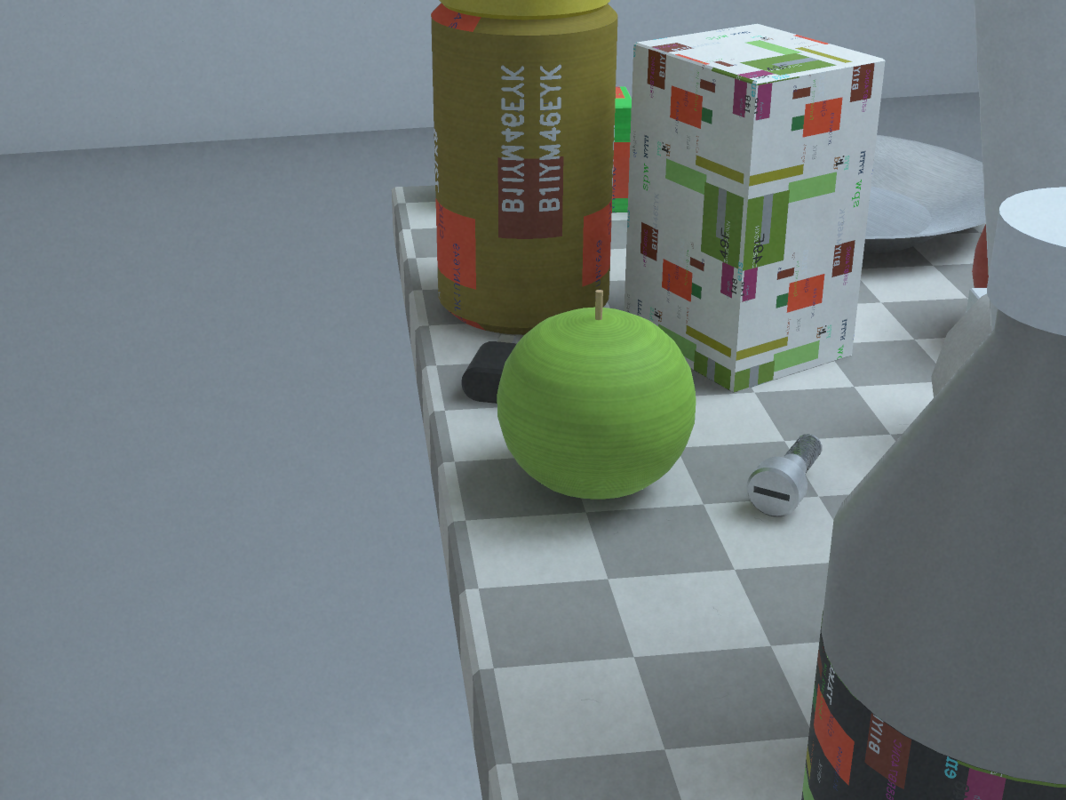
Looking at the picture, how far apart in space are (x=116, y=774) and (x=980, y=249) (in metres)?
1.100

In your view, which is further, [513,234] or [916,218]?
[916,218]

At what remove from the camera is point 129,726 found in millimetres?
1500

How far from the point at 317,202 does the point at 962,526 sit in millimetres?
2820

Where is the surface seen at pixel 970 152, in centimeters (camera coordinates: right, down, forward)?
(98.2, -55.5, 329.1)

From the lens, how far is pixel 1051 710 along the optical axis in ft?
0.702

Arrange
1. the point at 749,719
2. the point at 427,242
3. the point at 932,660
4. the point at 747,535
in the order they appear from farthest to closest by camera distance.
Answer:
the point at 427,242
the point at 747,535
the point at 749,719
the point at 932,660

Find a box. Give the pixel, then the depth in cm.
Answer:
(750, 197), 55.6 cm

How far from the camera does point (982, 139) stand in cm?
33.1

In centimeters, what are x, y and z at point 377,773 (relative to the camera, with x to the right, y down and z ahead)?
(-15.3, 36.6, 143.8)

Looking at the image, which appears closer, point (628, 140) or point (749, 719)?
point (749, 719)

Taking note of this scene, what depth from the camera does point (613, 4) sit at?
11.241ft

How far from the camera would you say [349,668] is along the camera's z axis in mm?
1590

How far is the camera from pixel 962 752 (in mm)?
223

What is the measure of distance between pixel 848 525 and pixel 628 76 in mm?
3371

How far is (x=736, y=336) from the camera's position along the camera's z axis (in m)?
0.582

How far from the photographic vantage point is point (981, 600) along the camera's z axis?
0.709 ft

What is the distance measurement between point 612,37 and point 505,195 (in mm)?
78
